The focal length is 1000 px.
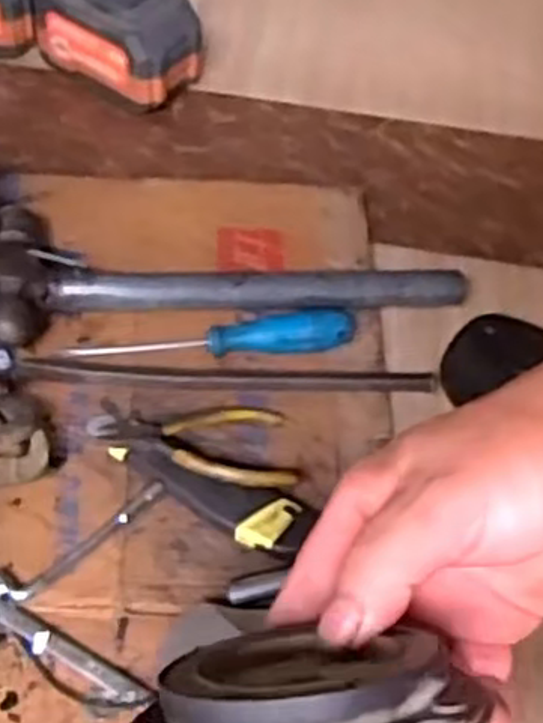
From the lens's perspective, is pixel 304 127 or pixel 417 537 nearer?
pixel 417 537

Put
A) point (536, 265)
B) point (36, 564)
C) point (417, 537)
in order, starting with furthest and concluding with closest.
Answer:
1. point (536, 265)
2. point (36, 564)
3. point (417, 537)

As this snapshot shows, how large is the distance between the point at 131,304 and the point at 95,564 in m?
0.19

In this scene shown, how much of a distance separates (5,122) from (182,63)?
156 mm

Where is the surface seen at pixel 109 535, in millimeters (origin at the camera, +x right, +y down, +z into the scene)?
(-98, 105, 585)

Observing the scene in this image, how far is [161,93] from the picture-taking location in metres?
0.84

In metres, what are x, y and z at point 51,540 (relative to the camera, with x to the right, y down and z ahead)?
(-0.133, 0.108, 0.588)

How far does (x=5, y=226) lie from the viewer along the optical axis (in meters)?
0.69

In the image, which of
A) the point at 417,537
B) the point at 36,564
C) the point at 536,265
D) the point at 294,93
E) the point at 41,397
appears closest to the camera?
the point at 417,537

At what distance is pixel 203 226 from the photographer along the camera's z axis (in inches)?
30.57

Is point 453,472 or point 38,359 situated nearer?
point 453,472

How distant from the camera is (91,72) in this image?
2.810 ft

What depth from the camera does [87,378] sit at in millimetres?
662

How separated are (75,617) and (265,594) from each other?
111 mm

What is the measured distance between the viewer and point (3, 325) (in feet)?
2.08

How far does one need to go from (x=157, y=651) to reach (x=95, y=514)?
0.10 m

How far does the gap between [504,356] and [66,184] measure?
35.2cm

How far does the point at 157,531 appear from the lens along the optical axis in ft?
1.95

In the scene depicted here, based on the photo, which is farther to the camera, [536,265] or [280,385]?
[536,265]

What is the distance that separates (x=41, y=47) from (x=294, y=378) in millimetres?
411

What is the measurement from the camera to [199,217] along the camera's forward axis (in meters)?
0.78

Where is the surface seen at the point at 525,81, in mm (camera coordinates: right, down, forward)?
(223, -245, 947)

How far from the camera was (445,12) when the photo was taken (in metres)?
1.00
